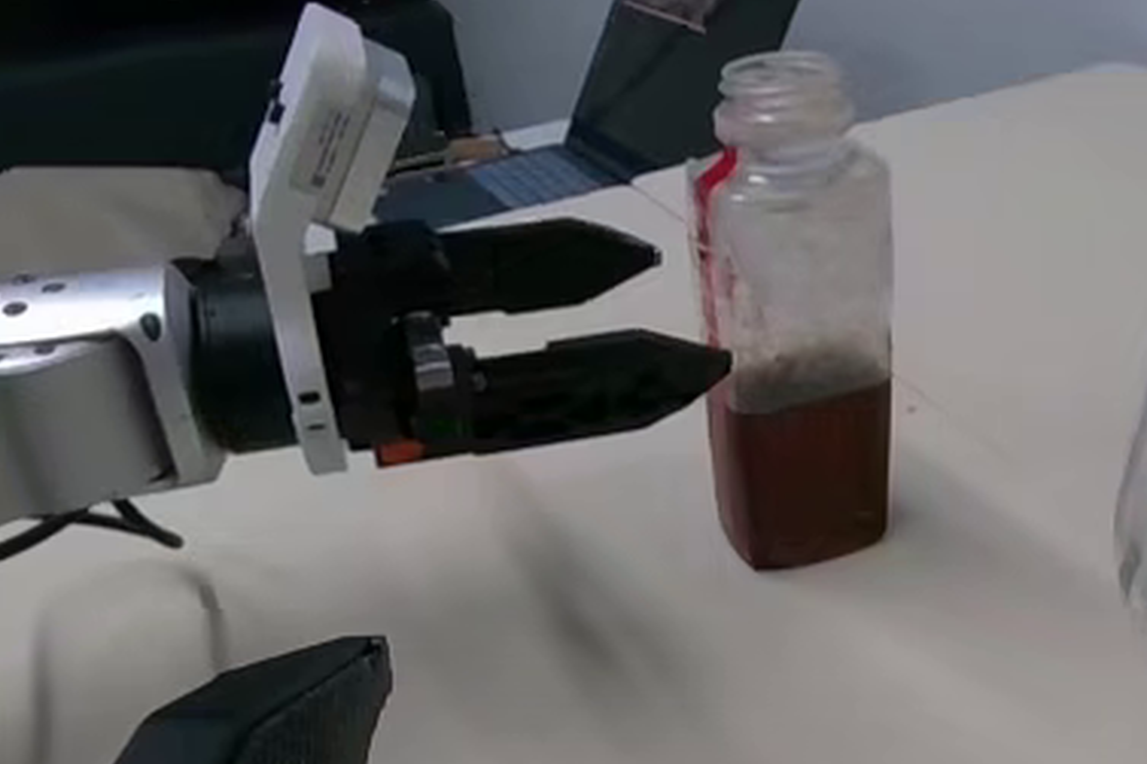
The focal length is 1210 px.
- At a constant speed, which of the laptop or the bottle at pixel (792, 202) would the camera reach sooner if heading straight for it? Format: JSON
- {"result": "the bottle"}
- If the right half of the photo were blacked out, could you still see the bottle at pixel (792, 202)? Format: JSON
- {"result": "no"}
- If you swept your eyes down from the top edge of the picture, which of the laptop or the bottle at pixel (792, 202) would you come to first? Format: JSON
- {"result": "the laptop"}
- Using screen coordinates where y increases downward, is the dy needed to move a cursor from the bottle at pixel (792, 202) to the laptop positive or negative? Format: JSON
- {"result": "negative"}
